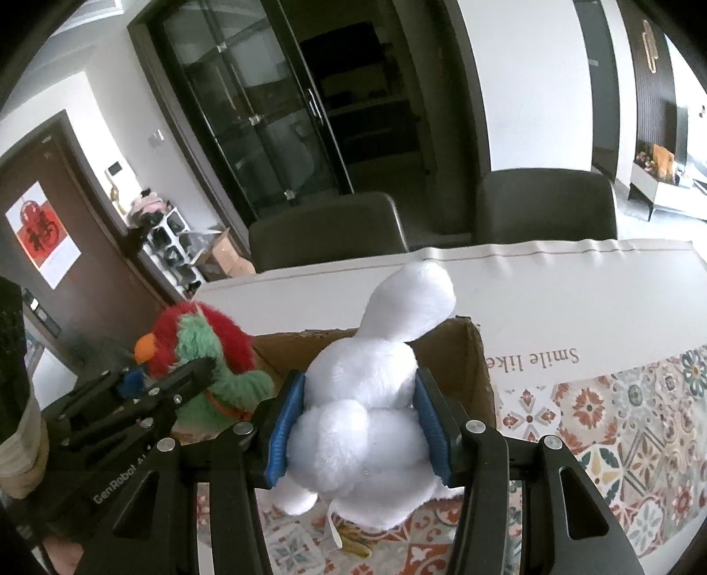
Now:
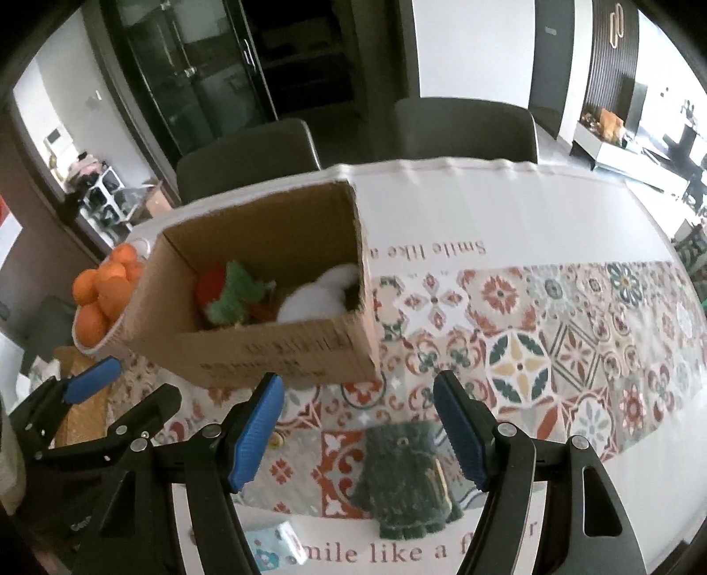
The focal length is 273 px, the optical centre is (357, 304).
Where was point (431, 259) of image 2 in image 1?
[528, 372]
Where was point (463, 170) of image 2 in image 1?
[553, 256]
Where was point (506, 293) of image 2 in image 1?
[594, 407]
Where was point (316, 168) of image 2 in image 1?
[404, 250]
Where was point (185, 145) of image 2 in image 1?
[252, 193]
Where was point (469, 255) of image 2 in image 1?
[563, 365]
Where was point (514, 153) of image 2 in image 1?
[594, 226]
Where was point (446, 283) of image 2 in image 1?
[542, 399]
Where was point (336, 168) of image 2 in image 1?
[424, 252]
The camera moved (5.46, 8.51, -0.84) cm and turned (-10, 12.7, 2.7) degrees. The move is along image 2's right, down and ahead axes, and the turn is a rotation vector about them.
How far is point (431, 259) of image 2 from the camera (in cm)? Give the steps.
Match in image 1: (528, 372)
Lens distortion: too large to triangulate
Depth by eye: about 36.5 cm
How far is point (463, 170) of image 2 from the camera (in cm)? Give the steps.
Match in image 1: (553, 256)
Lens distortion: too large to triangulate
Depth by eye: about 47.1 cm
